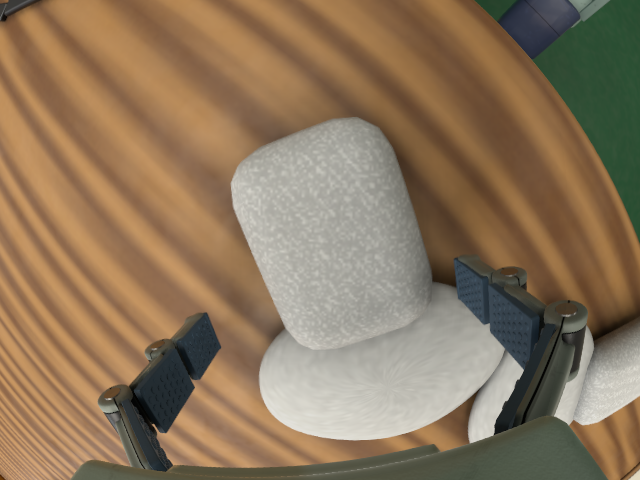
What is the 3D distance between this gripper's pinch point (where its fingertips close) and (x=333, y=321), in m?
0.01

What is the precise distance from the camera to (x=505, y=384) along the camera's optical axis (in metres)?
0.19

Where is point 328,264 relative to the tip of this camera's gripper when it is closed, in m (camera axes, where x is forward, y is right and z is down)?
(-0.019, -0.002, -0.025)

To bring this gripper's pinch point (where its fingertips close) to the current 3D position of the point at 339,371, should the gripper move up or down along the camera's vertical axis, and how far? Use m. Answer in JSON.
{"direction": "down", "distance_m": 0.042}

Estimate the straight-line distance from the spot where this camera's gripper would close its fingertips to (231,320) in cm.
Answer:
8.4

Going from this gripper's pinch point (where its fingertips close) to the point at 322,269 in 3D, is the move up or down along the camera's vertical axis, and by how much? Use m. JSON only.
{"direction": "up", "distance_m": 0.023}

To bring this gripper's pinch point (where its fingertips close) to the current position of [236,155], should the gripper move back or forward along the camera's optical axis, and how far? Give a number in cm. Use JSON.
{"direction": "forward", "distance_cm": 2.0}

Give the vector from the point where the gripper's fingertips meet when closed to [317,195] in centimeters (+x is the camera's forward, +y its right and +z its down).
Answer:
(-2.6, -0.7, -5.6)

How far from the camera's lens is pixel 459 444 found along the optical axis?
9.20 inches

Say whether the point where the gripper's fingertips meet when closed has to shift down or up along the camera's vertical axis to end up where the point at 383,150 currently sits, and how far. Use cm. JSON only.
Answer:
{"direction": "up", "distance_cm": 7.8}

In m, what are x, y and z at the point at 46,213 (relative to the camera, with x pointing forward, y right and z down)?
(0.201, -0.235, -0.023)

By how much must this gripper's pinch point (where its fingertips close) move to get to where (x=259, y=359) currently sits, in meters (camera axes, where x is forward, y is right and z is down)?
(0.051, -0.050, 0.051)

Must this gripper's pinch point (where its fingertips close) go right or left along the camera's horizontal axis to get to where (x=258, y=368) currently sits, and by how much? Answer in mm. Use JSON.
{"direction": "left", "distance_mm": 51}

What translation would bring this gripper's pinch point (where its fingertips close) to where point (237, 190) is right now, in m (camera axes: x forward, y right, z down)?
(-0.018, -0.046, -0.060)

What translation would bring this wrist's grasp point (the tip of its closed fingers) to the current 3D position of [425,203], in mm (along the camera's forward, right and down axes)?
(21, 59, -59)

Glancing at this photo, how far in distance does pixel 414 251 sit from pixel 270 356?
0.11 m

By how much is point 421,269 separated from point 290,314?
0.229 feet

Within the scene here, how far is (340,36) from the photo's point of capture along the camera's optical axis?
0.546ft

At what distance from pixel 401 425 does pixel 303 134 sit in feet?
0.65

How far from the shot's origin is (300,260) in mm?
147
